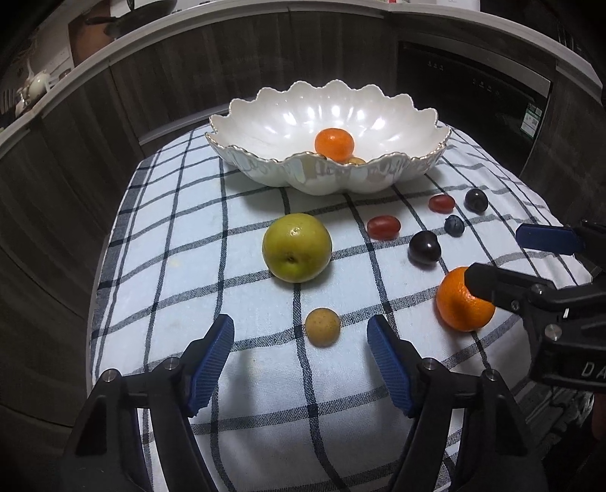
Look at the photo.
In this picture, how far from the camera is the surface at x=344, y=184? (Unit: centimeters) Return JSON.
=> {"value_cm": 17.7}
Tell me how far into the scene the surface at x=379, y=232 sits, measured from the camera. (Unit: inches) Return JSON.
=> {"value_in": 7.2}
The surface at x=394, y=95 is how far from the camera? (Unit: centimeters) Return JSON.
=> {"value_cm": 71.1}
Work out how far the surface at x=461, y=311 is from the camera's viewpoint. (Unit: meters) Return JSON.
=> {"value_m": 0.118}
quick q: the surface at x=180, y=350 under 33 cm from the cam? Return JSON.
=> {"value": true}
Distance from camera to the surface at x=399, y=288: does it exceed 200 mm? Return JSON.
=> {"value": false}
